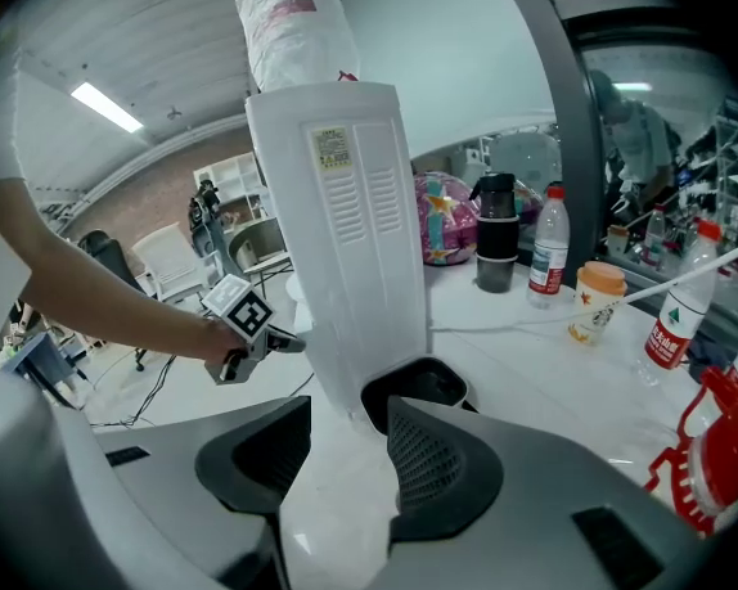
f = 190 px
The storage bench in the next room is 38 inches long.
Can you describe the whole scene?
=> A tall white vented appliance with a yellow label stands on a white table, and a black tray sits by its base. Drink bottles, a dark tumbler, a paper cup and a shiny patterned bag are to the right, beside a dark-framed window. On the left, an arm reaches in near a block with a black-and-white marker, and chairs and shelves fill the room behind.
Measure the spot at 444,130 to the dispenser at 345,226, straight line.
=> 0.658m
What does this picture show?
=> It shows a gripper's two dark jaws facing a tall white appliance on a white table, with bottles and cups to the right and a person's arm to the left.
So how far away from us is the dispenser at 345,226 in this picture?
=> 0.355m
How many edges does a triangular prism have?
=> A triangular prism has nine edges.
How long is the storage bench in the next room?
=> The storage bench is 38 inches long.
